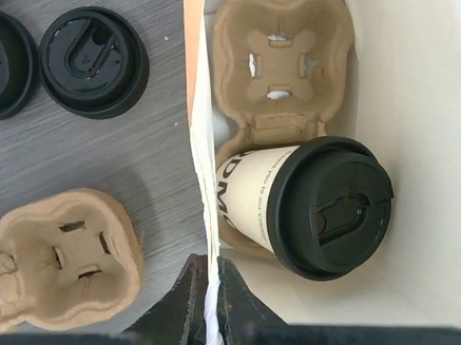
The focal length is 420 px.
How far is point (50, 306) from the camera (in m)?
0.331
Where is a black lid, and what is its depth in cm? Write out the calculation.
Pixel: (94, 55)
Edges: (94, 7), (94, 118)
Span in pixels = 118 − 7 = 111 px
Real span ≈ 8.8 cm
Depth = focal length × real span / span in pixels = 420 × 8.8 / 111 = 33.3 cm
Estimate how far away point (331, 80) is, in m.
0.282
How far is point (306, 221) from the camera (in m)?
0.205
